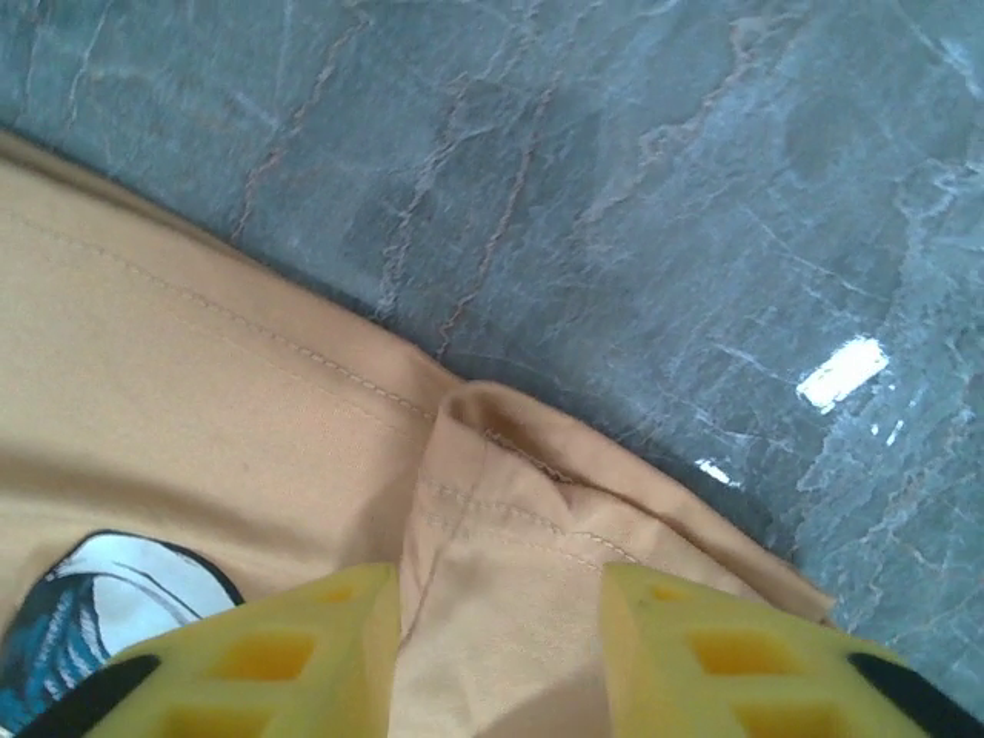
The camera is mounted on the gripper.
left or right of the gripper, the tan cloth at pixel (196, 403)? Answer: left
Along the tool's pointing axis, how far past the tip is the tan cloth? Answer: approx. 0.044 metres
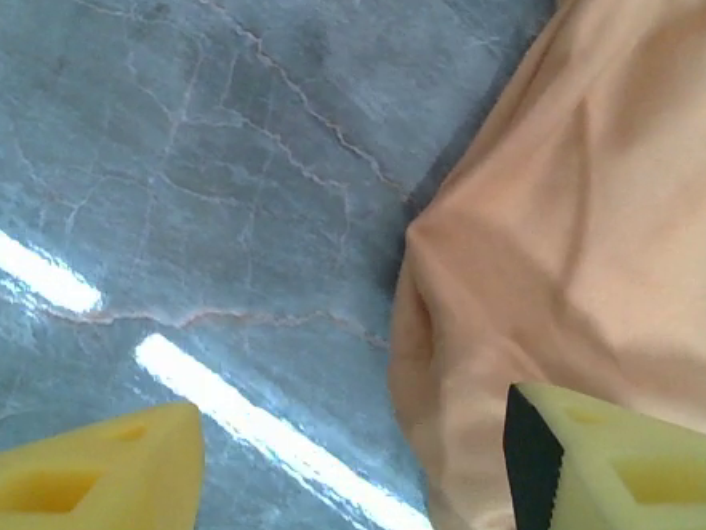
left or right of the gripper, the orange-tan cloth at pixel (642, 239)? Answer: right
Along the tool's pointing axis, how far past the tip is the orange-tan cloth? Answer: approx. 0.064 metres
